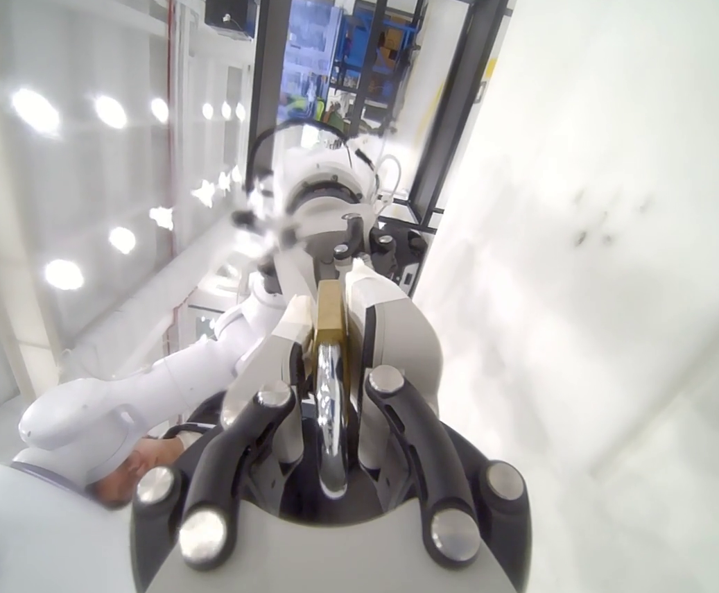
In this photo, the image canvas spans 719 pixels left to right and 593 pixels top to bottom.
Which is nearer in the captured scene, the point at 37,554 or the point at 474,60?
the point at 37,554

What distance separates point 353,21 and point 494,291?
4.601 m

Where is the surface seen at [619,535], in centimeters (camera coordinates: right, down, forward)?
(13.2, 12.1, 16.1)

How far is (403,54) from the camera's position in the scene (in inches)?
153.35

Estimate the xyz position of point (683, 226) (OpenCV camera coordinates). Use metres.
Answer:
(0.161, -0.035, 0.165)

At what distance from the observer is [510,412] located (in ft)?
0.882

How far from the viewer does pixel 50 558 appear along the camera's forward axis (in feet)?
0.823

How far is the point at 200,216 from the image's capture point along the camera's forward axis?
19.312ft

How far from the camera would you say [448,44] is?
3427 millimetres

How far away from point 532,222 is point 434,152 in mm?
1398

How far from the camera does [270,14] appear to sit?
3.248ft

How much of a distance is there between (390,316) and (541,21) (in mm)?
407

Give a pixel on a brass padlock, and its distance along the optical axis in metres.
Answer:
[329, 322], 0.109 metres

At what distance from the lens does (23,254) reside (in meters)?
3.288

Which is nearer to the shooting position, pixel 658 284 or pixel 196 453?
pixel 196 453

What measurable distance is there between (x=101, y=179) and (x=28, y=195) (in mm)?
979

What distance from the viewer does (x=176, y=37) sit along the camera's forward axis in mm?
4367

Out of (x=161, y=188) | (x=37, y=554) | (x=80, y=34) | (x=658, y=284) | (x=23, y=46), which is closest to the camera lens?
(x=658, y=284)
